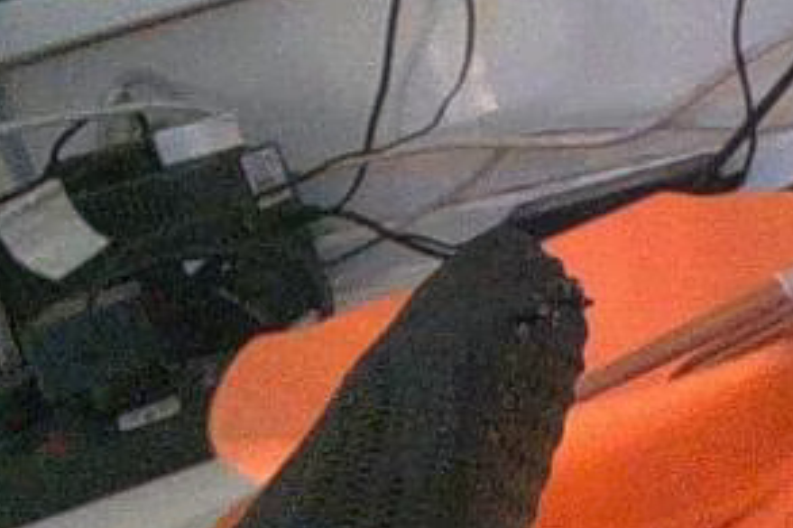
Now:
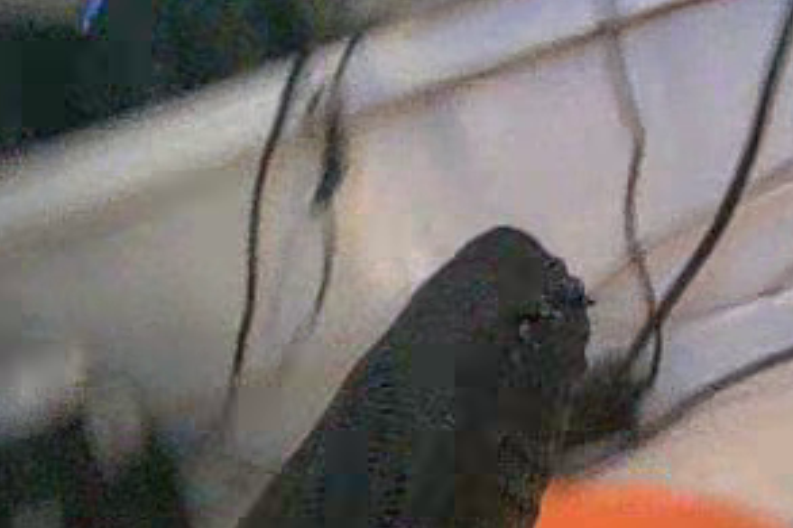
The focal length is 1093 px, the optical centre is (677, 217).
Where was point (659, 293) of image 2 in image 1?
[757, 99]
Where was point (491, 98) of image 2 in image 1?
out of view
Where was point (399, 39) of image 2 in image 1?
out of view
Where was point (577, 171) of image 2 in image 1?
out of view
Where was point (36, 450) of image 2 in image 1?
[206, 193]
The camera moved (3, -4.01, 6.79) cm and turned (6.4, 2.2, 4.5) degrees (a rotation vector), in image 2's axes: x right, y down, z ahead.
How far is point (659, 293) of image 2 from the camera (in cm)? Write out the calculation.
Match in image 1: (757, 99)
Lens distortion: small
Without the rotation = (757, 99) rotated by (-6.4, -2.2, -4.5) degrees = (710, 217)
Disparity in y = 217 - 293 = -76 px
Pixels from centre = 217 - 217 = 0 px
Depth = (focal length * move down - pixels from centre * move ahead) / disparity = (1093 * (-4.01) - 0 * 6.79) / (-76) = (-4382.93 - 0) / (-76) = -4382.93 / (-76) = 57.7 cm
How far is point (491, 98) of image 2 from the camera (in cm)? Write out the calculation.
Match in image 1: out of view, so can't triangulate
Estimated depth ≈ 59.5 cm
